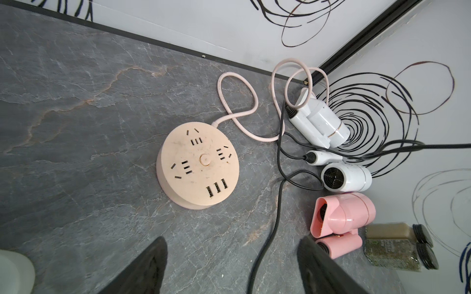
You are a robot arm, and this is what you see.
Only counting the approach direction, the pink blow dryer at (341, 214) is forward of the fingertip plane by 6 inches.
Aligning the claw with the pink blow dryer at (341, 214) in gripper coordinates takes 8 inches to the right and 6 inches down.
